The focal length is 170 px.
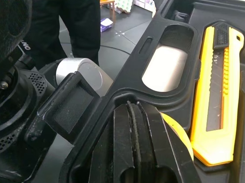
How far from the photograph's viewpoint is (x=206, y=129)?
101 millimetres

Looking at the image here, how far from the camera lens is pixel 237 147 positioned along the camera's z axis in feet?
0.30

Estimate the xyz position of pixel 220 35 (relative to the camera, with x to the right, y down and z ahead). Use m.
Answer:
(0.087, -0.049, 0.154)

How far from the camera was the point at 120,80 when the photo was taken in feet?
0.38

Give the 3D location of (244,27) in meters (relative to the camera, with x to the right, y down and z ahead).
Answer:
(0.118, -0.062, 0.167)

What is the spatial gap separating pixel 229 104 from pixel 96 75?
259mm

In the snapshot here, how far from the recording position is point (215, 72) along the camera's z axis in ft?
0.42

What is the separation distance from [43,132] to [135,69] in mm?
138

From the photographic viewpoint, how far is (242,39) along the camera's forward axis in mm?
153

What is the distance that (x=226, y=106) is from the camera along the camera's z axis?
10.6 centimetres

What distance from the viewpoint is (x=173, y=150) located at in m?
0.06

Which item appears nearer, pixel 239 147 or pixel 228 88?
pixel 239 147

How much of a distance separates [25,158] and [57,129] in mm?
121

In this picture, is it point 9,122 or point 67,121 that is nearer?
point 67,121

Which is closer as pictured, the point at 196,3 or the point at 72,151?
the point at 72,151

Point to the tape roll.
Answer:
[179,131]

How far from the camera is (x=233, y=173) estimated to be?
8.5 cm

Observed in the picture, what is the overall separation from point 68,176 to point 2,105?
0.441 feet
